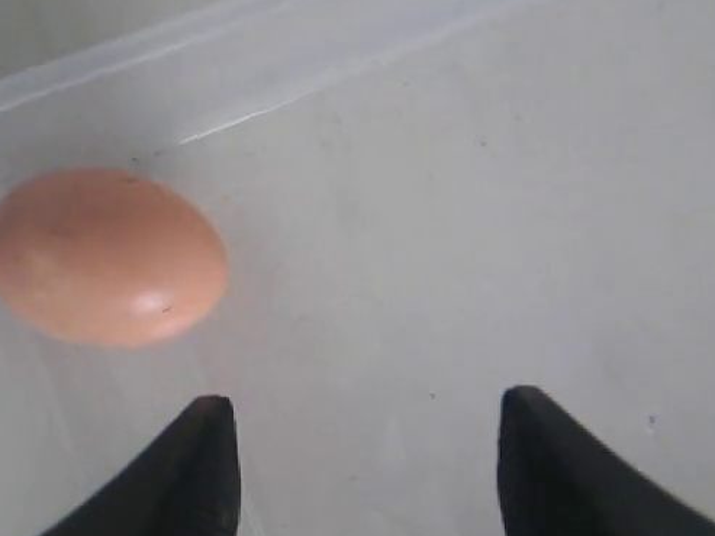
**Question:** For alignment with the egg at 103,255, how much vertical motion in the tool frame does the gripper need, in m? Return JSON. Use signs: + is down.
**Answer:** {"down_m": -0.017}

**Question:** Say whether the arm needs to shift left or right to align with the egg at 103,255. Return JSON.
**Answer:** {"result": "left"}

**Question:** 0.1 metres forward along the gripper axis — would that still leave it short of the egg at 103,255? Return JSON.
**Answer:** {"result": false}

